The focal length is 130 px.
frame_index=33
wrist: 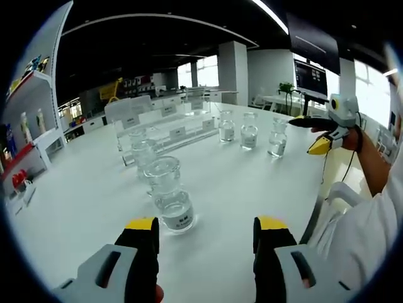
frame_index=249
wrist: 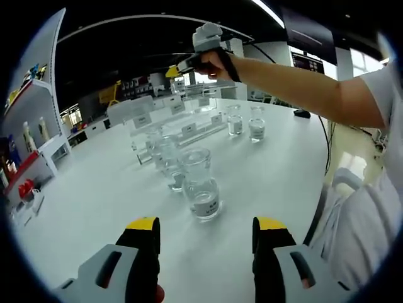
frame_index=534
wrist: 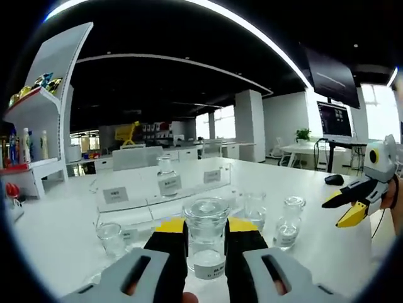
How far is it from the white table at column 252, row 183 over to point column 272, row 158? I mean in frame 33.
about 108 millimetres
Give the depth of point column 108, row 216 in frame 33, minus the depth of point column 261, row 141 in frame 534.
-3870 millimetres
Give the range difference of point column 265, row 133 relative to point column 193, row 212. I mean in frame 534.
about 4729 millimetres
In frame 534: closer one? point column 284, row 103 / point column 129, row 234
point column 129, row 234
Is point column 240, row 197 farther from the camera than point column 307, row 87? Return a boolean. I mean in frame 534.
false
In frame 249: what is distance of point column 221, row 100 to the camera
about 1056 millimetres
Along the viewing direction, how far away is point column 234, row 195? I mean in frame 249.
about 202 millimetres
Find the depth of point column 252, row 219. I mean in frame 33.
about 158 millimetres
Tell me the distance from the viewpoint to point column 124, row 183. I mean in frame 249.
about 253 millimetres
